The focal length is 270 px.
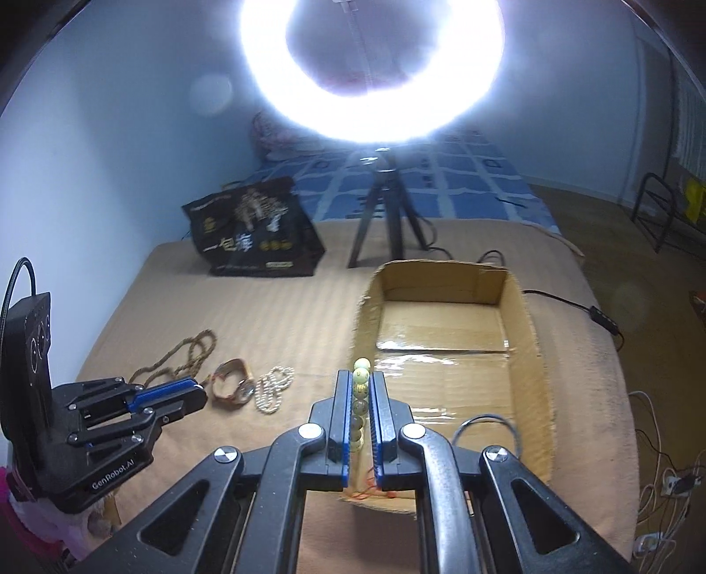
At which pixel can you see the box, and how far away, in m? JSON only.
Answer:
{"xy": [525, 318], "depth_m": 0.246}

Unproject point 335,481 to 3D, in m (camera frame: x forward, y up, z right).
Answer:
(0.061, -0.046, -0.005)

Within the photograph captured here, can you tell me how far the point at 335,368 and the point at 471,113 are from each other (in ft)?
4.953

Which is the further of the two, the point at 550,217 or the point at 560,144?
the point at 560,144

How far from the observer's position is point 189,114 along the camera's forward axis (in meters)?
0.595

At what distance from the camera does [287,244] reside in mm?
403

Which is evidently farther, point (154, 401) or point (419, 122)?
point (419, 122)

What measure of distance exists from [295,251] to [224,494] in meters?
0.388

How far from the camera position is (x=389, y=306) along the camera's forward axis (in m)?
0.348

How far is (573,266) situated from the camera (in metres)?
0.364

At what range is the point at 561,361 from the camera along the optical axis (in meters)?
0.257

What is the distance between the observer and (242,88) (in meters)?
0.788

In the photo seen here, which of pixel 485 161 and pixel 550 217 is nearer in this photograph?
pixel 550 217

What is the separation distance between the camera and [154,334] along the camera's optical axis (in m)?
0.395

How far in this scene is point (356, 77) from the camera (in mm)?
206

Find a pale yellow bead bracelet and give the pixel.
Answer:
(361,377)

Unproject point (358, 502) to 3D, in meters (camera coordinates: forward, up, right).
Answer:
(0.153, -0.137, 0.002)

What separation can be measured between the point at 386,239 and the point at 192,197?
26.66 inches

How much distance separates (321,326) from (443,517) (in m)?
0.322
